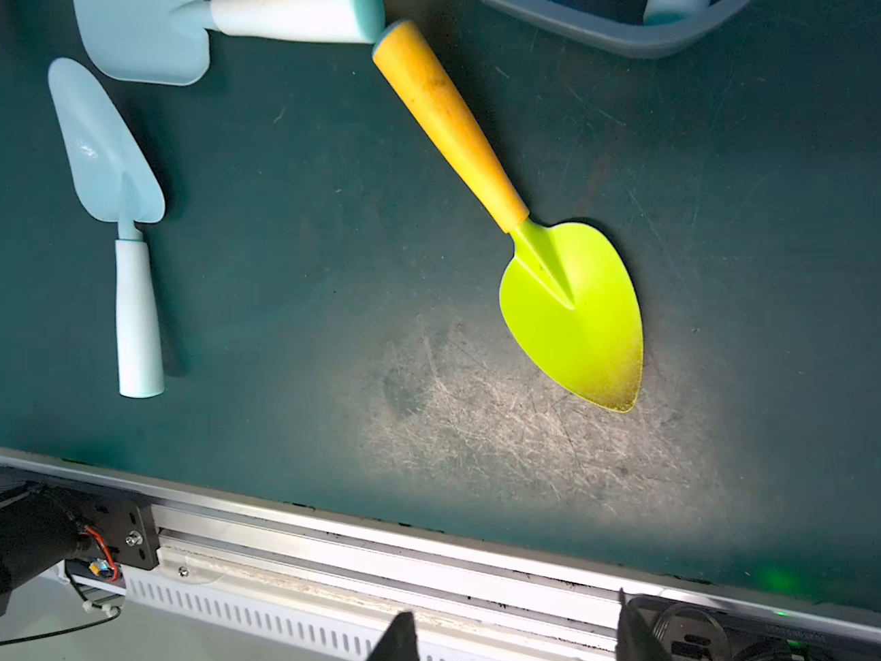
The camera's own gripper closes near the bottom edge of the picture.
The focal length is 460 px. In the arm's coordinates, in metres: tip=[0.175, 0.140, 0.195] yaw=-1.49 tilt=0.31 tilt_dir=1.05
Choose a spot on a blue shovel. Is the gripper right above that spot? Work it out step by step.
Blue shovel: pixel (118, 188)
Going straight down, the gripper lands at: (597, 391)
Offset right in the image ≈ -0.321 m
Offset up in the image ≈ 0.104 m
Image right, in the arm's axes = (cos(yaw), sin(yaw)) = (cos(-1.49), sin(-1.49)) = (0.081, -0.997)
Image up, in the arm's axes = (-sin(yaw), cos(yaw)) = (0.997, 0.081)
Move = offset right * image right + offset up * image up = -0.321 * (0.081, -0.997) + 0.104 * (0.997, 0.081) = (0.078, 0.328) m
Goal = tip + move = (0.175, 0.140) + (0.078, 0.328) = (0.253, 0.468) m
Length of the move = sqrt(0.078^2 + 0.328^2) = 0.337 m
Lined up (within 0.02 m)? 0.337 >= 0.02, so no
